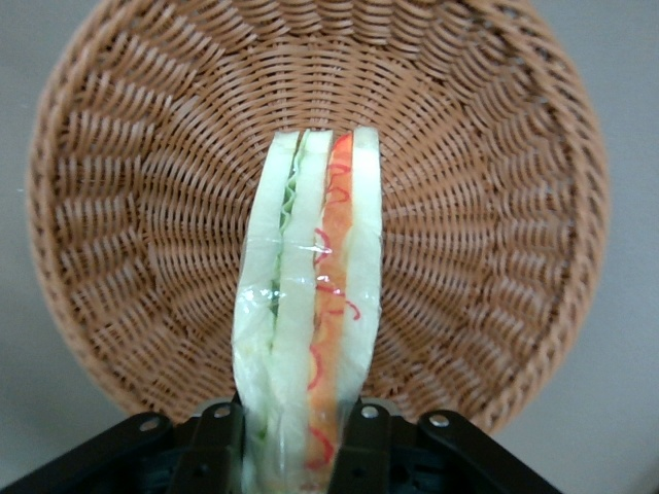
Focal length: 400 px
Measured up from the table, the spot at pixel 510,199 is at 2.4 cm.
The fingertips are 10.7 cm off the table.
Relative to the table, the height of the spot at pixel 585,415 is 0.0 cm.
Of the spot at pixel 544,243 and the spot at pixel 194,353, the spot at pixel 194,353 is lower.
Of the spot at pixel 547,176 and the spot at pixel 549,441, the spot at pixel 547,176 is higher.
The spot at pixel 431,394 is 3.6 cm above the table.
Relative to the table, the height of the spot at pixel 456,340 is 1.9 cm.
